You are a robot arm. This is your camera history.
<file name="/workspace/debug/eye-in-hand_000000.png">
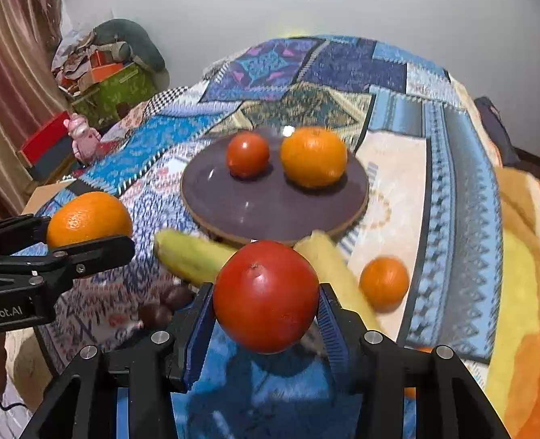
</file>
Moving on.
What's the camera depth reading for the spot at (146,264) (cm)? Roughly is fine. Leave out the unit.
20

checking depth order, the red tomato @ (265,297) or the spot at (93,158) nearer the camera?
red tomato @ (265,297)

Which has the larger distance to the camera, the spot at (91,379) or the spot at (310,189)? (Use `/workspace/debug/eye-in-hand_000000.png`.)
spot at (310,189)

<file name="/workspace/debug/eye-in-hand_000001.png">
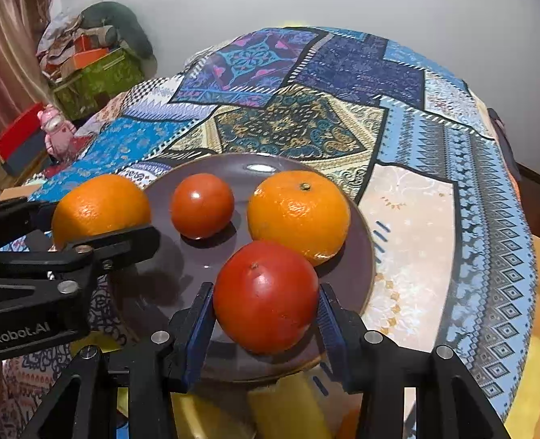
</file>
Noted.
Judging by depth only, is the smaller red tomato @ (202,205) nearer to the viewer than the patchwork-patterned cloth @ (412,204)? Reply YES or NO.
YES.

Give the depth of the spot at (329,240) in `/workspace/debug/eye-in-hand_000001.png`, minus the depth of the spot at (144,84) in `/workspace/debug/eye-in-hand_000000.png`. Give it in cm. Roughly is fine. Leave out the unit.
-117

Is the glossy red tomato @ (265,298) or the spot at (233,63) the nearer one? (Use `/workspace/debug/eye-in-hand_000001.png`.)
glossy red tomato @ (265,298)

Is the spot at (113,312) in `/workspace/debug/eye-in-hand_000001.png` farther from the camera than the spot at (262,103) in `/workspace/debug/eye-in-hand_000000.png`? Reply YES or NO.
NO.

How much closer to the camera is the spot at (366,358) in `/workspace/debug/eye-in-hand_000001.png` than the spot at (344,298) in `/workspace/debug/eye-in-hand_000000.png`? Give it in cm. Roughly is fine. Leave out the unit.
8

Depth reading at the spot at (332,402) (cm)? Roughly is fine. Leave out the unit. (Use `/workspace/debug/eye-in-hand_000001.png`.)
11

